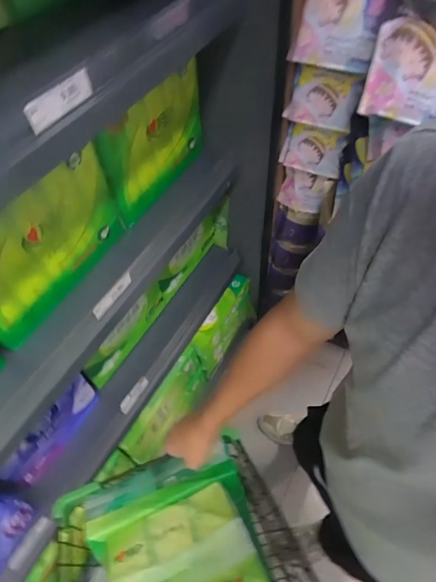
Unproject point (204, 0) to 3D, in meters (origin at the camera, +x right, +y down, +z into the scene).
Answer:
(-0.023, -0.477, 0.617)

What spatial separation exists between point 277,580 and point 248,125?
1017 mm

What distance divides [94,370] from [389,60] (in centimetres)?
88.8

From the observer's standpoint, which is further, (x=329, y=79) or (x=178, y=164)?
(x=178, y=164)

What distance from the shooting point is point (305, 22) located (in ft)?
2.13

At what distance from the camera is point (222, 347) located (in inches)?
52.86

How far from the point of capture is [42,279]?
663 millimetres

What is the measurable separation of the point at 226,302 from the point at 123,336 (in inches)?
14.78

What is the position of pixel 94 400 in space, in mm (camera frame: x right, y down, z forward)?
(-306, 271, 930)

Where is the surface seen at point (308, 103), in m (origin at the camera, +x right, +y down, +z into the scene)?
(0.185, -0.383, 0.763)

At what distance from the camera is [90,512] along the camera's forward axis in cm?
61.8

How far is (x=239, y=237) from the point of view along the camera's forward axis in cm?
116.3

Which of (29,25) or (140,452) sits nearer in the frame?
(29,25)

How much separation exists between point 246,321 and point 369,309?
45.40 inches

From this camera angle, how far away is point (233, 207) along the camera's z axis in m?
1.08

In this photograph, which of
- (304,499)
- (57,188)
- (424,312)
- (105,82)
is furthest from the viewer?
(304,499)

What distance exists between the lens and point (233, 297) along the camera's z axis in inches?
49.63

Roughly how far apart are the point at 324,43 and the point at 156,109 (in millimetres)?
371

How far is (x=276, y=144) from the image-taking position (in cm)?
94.9

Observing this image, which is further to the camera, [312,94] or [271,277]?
[271,277]

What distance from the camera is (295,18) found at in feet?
2.28

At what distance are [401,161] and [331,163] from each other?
2.074 feet

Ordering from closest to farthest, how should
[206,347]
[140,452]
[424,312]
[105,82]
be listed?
1. [424,312]
2. [105,82]
3. [140,452]
4. [206,347]
